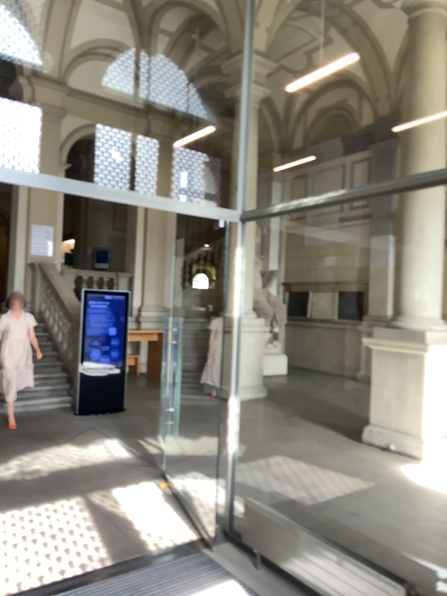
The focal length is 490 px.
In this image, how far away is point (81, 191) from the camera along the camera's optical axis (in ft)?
9.49

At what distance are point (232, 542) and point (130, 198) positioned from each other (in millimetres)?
2466

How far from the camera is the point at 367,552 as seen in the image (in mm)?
3338

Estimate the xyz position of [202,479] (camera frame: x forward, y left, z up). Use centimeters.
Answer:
(452, 19, -175)

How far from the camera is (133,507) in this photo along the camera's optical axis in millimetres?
3832

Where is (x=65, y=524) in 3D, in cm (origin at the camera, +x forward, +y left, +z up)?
(351, 114, -168)

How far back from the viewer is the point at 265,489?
4387 mm

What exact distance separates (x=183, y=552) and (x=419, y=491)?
92.8 inches

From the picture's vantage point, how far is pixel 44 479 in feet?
14.1

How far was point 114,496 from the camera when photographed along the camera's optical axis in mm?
4031

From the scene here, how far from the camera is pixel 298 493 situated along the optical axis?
169 inches

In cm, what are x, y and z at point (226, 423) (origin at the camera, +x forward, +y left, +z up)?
(357, -2, -97)

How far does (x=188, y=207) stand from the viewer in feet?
11.2

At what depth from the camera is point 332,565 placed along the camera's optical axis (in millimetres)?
2521
